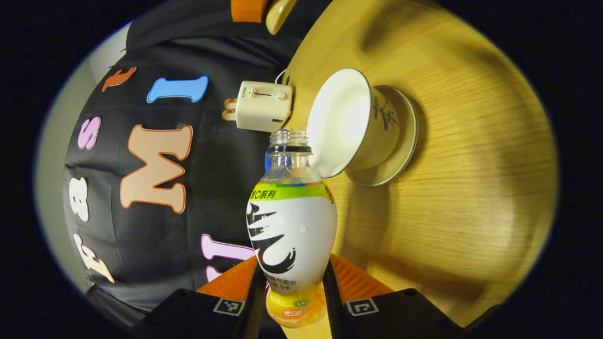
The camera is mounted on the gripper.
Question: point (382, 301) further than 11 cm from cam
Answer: No

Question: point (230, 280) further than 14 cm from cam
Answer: No

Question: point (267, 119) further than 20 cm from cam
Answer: Yes

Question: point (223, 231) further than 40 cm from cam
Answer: Yes

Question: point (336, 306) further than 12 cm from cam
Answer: No

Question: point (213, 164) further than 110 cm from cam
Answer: No

